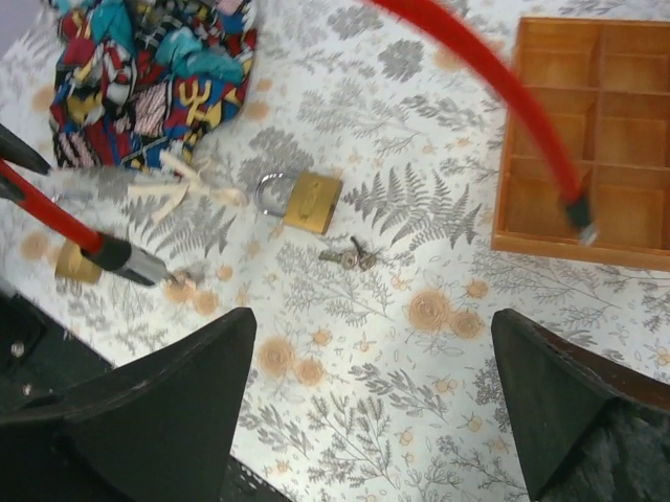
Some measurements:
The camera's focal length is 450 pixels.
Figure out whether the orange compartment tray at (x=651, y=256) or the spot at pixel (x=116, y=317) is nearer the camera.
The nearer one is the orange compartment tray at (x=651, y=256).
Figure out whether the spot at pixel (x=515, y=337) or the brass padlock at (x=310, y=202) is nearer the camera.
The nearer one is the spot at pixel (x=515, y=337).
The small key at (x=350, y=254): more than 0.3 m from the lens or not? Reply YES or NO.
YES
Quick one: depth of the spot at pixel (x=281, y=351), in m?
I'd say 0.497 m.
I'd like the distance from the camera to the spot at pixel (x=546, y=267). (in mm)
The spot at pixel (x=546, y=267) sits about 454 mm away.
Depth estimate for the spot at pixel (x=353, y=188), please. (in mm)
About 529 mm.
